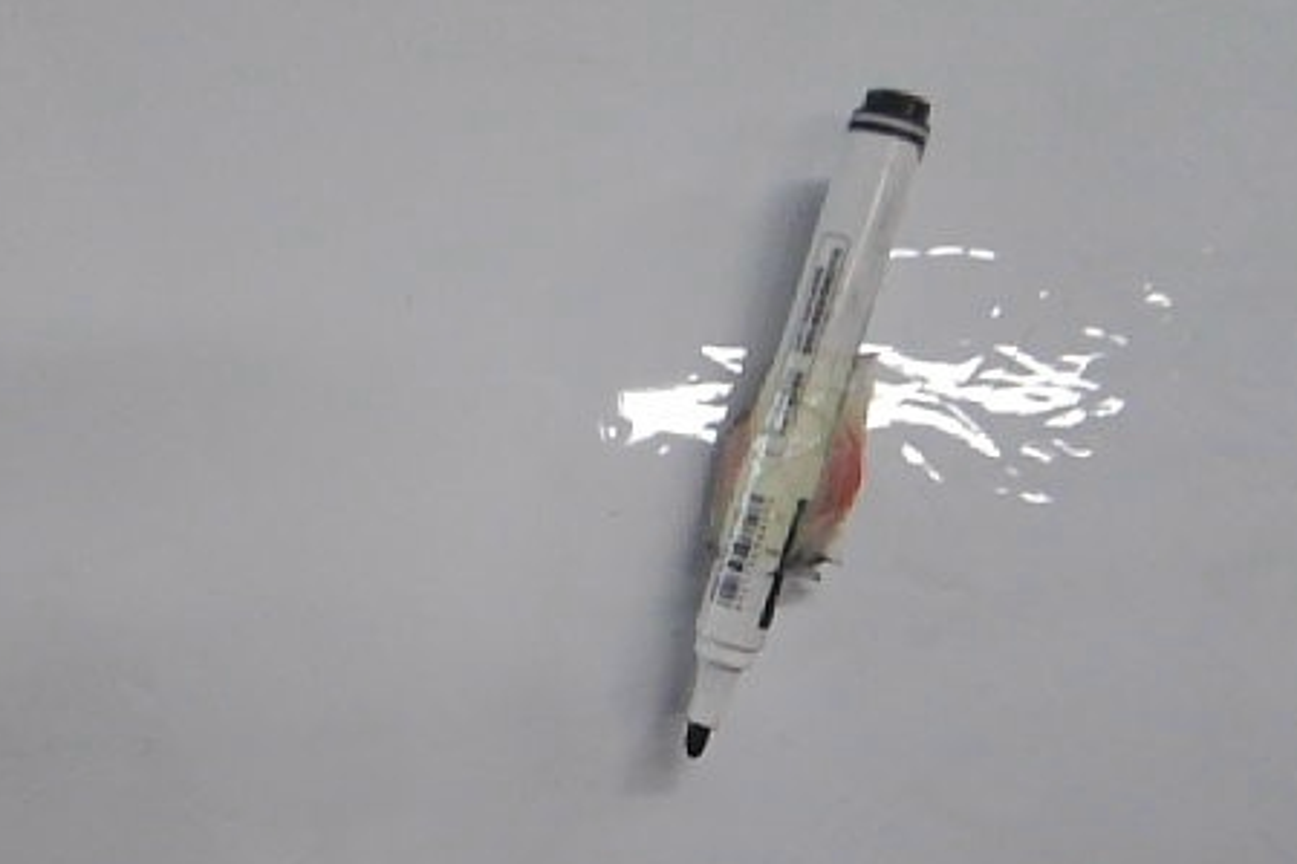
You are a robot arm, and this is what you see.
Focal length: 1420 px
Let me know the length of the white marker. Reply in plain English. The longest visible dimension of the white marker is 5.3 inches.
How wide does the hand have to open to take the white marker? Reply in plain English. To fit around the white marker, the fingers should spread 0.6 inches.
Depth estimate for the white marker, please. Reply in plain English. The distance between the lens and the white marker is 10.9 inches.
